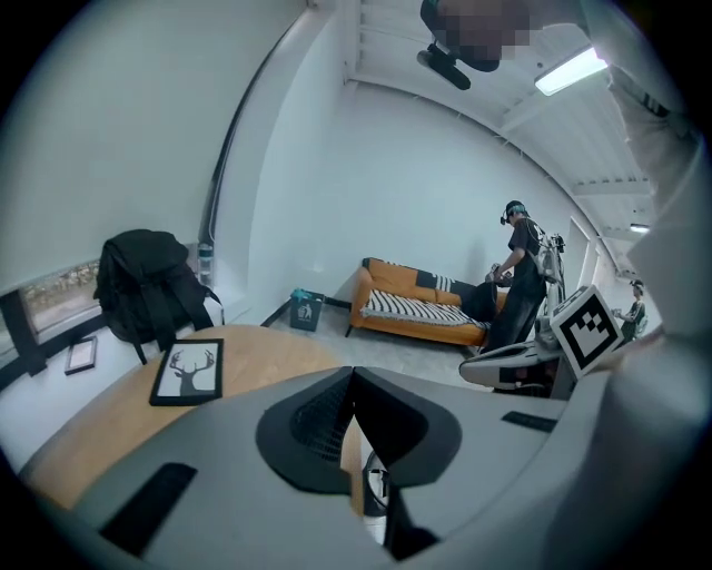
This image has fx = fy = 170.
Operator: Please compute the straight-line distance between the spot at (339,306) and the spot at (201,351). Give it in cm.
Robot: 163.9
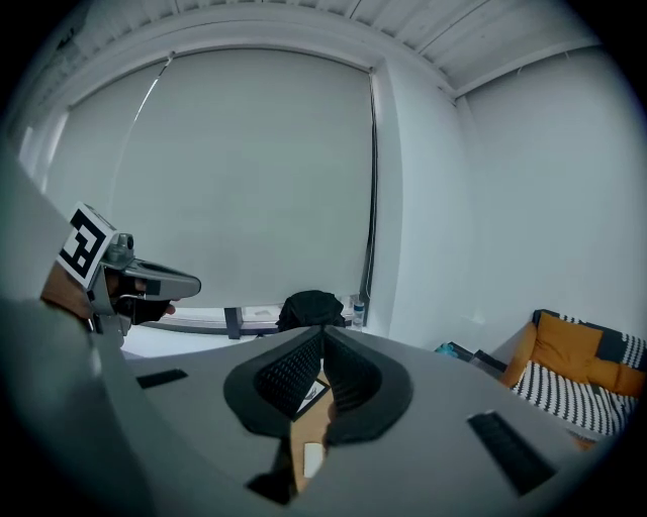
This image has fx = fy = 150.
Operator: Please compute the straight-line distance between the spot at (417,253) and the spot at (392,145). Give it in cm.
Robot: 67.7
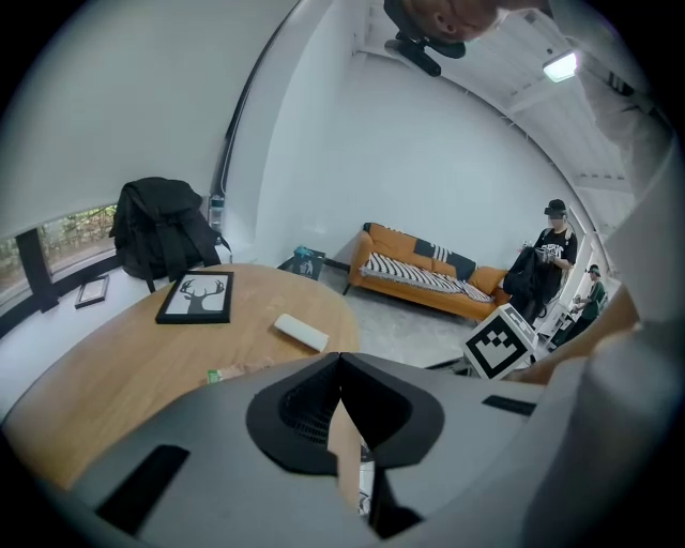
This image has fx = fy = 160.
Operator: Please compute the straight-line distance between the spot at (405,390) and the spot at (368,303). Give it in cm.
Robot: 138.5
